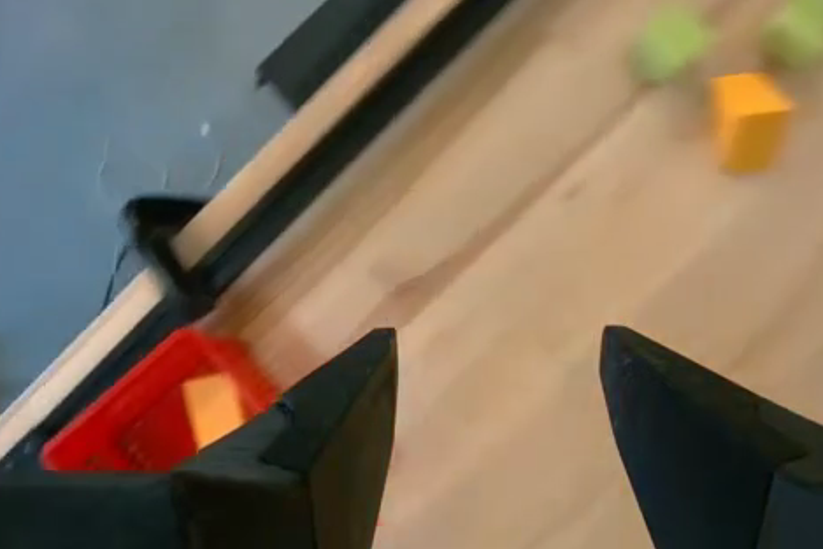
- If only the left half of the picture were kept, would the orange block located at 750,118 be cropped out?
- Yes.
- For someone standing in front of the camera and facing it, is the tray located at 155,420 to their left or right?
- Right.
